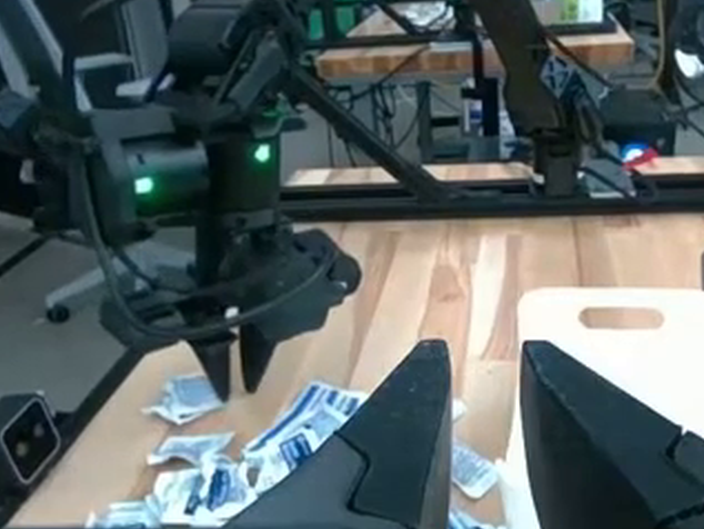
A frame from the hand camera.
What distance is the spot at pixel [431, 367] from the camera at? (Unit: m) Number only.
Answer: 0.095
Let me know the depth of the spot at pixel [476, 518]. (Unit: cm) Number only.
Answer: 41.1
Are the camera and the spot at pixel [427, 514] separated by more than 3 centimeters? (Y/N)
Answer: Y
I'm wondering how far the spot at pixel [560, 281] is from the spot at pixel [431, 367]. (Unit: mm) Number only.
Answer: 586
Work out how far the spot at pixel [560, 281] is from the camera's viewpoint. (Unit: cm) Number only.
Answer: 65.2
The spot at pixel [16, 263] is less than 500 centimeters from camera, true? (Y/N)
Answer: Y
